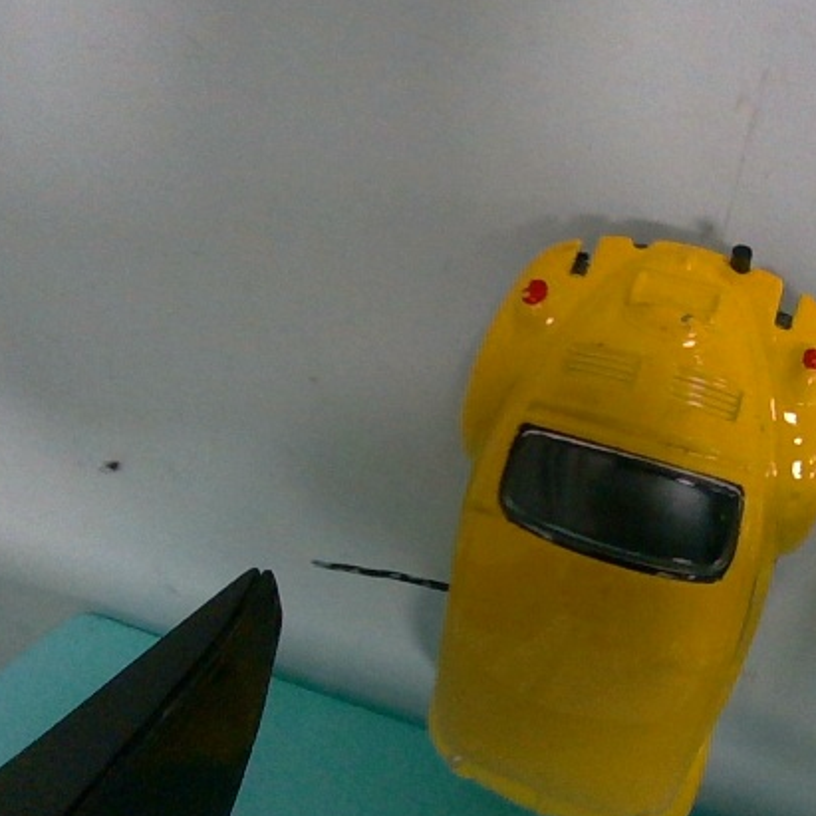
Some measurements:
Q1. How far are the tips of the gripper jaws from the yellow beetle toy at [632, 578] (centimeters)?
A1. About 1.5 cm.

